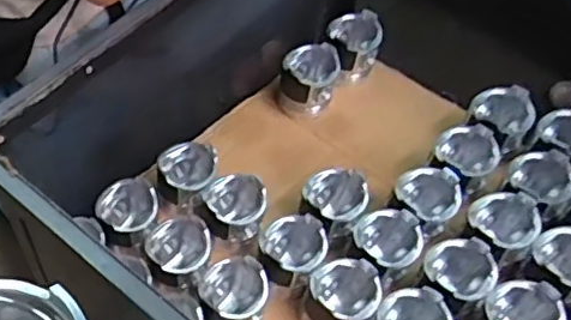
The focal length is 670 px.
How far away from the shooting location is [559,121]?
3.399 ft

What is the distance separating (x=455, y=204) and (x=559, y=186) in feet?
0.453

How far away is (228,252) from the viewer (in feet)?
3.003

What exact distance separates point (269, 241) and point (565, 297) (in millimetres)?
347

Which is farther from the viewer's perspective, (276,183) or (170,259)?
(276,183)

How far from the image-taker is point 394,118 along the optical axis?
1136mm

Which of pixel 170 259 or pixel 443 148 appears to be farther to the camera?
pixel 443 148

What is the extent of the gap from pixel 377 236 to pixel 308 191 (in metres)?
0.107

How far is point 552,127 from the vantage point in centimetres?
103.6

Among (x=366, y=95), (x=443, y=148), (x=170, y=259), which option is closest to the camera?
(x=170, y=259)

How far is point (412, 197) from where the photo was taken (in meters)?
0.961

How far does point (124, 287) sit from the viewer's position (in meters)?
0.582

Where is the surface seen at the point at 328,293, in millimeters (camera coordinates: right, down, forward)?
(50, 167, 861)

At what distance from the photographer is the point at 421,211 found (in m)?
0.955

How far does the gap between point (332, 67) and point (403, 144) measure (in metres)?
0.169

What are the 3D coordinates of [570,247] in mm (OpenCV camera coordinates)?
(334, 112, 915)

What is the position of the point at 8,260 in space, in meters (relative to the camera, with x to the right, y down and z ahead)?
(-0.548, 0.197, 1.258)

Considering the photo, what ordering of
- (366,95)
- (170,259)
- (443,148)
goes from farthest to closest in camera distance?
(366,95) → (443,148) → (170,259)

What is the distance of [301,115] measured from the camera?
110.0 cm

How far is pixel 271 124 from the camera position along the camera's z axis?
1074 mm

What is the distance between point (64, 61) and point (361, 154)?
1.694 ft

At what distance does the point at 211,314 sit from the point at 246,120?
370 mm

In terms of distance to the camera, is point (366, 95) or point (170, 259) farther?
point (366, 95)
